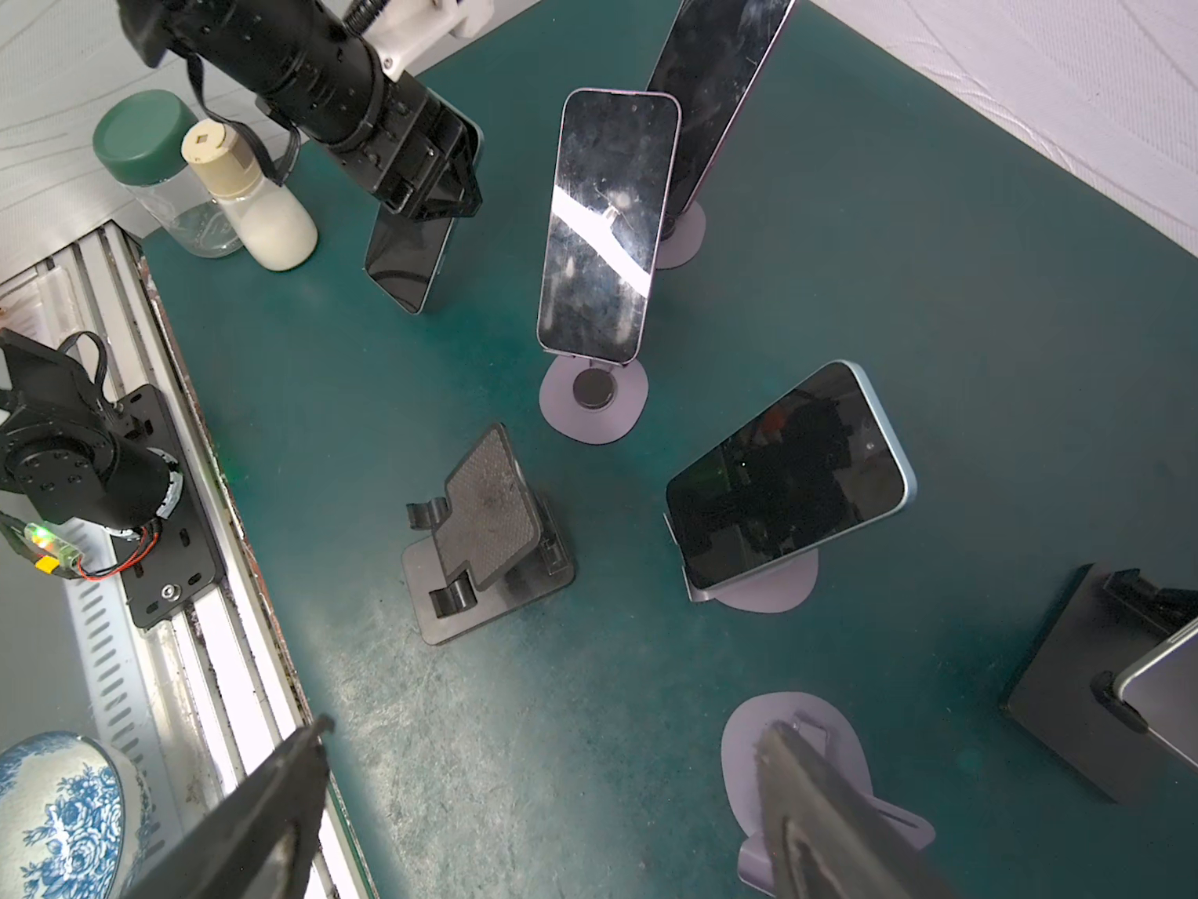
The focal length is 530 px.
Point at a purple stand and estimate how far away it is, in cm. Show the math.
Position in the image: (604, 423)
Endpoints: (539, 397), (644, 404)
Span in pixels = √((644 − 539)² + (404 − 397)²) = 105 px
Physical span ≈ 8.3 cm
Depth = focal length × physical span / span in pixels = 530 × 8.3 / 105 = 41.9 cm
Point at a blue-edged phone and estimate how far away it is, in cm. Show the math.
Position in the image: (808, 472)
Endpoints: (750, 420), (811, 548)
Span in pixels = √((811 − 750)² + (548 − 420)²) = 142 px
Physical span ≈ 6.9 cm
Depth = focal length × physical span / span in pixels = 530 × 6.9 / 142 = 25.8 cm
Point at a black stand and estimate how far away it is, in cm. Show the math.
Position in the image: (1117, 616)
Endpoints: (1071, 766), (1137, 570)
Span in pixels = √((1137 − 1071)² + (766 − 570)²) = 207 px
Physical span ≈ 11.4 cm
Depth = focal length × physical span / span in pixels = 530 × 11.4 / 207 = 29.2 cm
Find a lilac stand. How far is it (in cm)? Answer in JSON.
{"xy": [808, 714], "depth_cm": 32.5}
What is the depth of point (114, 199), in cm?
55.4
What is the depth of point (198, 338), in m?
0.496
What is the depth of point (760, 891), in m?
0.298
